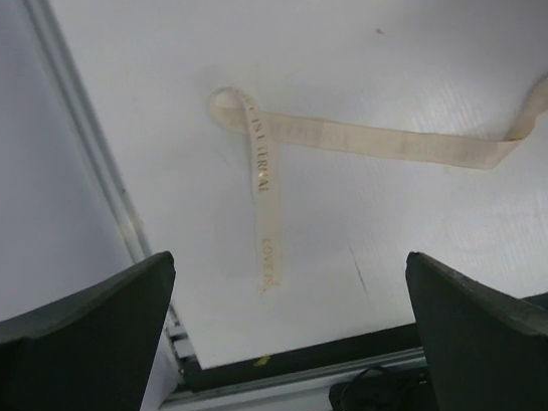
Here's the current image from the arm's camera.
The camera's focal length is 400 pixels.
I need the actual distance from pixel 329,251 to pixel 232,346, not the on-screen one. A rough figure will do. 16cm
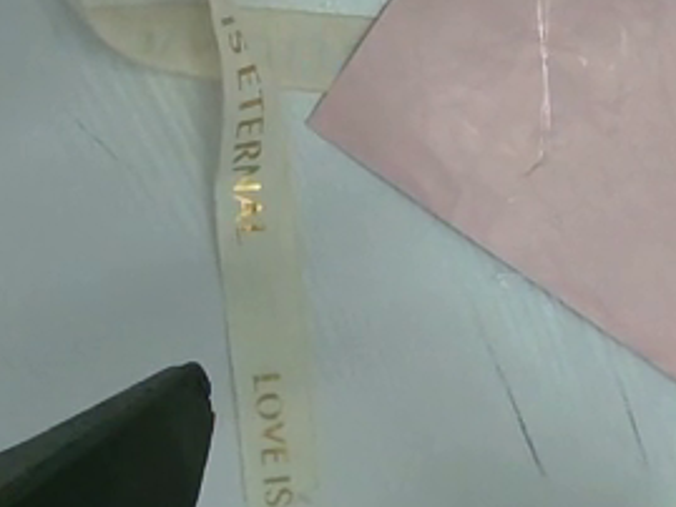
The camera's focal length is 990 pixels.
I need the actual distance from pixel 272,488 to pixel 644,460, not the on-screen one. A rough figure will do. 14cm
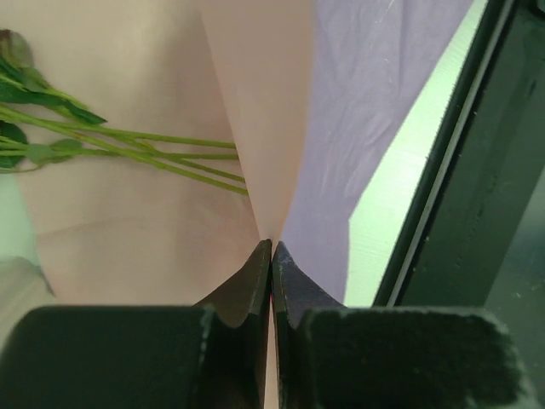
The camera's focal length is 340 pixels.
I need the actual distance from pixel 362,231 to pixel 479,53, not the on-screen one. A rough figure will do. 23cm
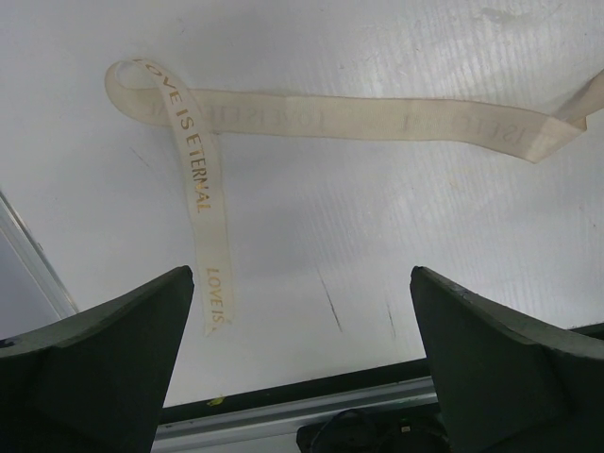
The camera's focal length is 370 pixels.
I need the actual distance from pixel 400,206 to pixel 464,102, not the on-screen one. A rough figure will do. 7cm
